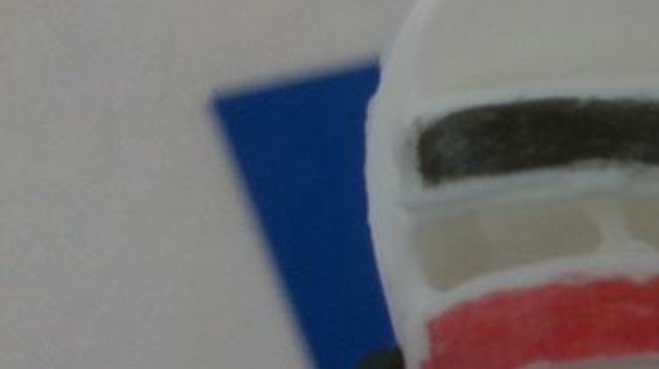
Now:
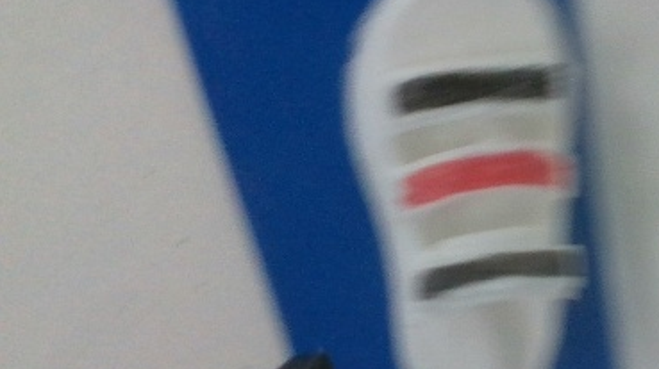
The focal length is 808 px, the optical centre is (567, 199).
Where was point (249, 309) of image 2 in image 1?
out of view
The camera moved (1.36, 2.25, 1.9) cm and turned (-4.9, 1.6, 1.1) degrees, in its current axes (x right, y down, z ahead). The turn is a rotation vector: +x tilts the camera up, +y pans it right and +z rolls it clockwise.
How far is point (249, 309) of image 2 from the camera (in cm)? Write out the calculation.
Match in image 1: out of view, so can't triangulate
Estimated depth ≈ 23.0 cm
